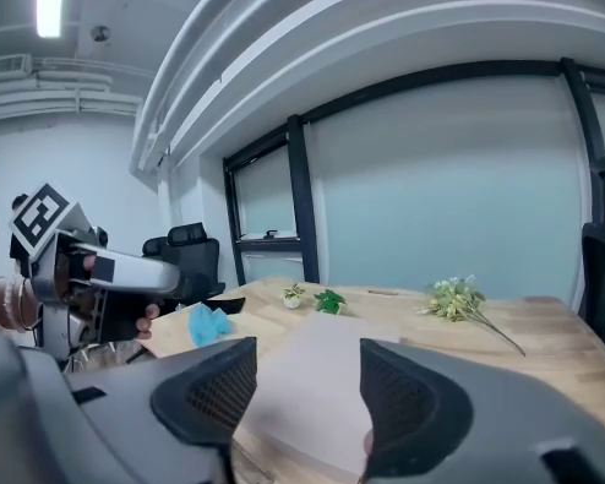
the spot at column 276, row 159 distance from viewpoint (m) ... 1.37
the folder at column 320, row 390 depth estimate (m) ... 0.23
depth of the spot at column 316, row 207 (m) ... 1.24
farther target (the spot at column 322, row 248, the spot at column 244, row 179) ... spot at column 244, row 179
